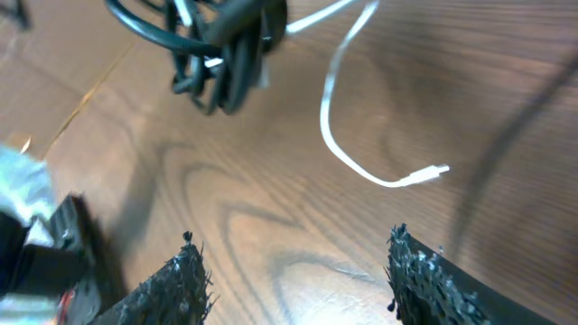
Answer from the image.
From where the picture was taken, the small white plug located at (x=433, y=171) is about 22.8 centimeters away.
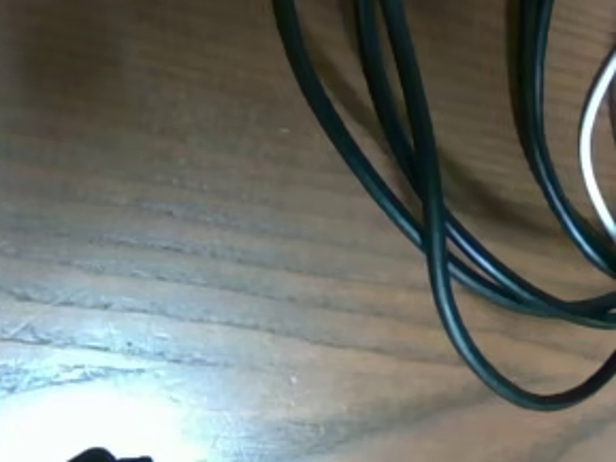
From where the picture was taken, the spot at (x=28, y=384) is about 17.0 centimeters away.
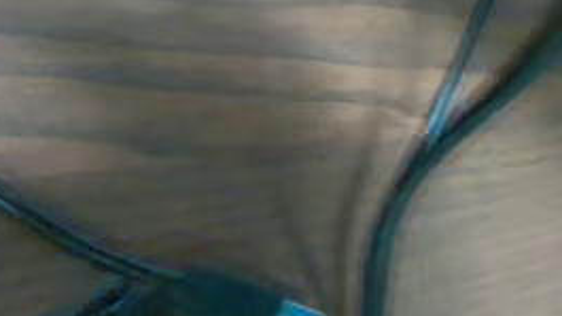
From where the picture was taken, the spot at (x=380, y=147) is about 22.7 centimeters away.
